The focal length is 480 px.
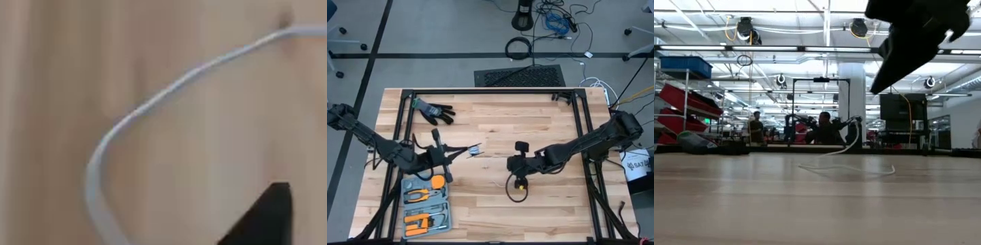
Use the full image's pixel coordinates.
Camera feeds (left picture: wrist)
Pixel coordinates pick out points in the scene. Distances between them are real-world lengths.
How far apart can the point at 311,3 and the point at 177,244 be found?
0.431ft

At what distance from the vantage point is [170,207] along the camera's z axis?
0.207 m

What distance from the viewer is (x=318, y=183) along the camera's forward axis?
20.4 centimetres

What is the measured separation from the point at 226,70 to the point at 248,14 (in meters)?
0.032

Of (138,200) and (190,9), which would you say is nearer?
(138,200)

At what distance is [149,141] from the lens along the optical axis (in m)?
0.215

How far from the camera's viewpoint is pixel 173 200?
207mm

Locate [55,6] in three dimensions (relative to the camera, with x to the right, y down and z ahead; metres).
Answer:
(-0.048, -0.054, 0.237)

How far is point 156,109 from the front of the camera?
0.220m

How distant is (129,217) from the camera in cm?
20.7

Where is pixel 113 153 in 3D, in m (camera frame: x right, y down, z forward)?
(-0.020, 0.013, 0.215)

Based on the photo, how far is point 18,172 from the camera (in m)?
0.216

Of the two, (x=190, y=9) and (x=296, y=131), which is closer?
(x=296, y=131)

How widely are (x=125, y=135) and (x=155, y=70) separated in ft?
0.108

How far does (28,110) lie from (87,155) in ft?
0.105

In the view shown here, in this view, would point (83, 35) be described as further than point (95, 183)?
Yes

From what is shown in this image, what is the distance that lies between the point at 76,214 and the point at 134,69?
0.068 meters

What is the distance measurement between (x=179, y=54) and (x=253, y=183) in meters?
0.069

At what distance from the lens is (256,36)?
0.744 feet

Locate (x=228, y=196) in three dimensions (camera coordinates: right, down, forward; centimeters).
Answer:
(2.8, 3.2, 20.6)

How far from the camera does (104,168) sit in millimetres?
214
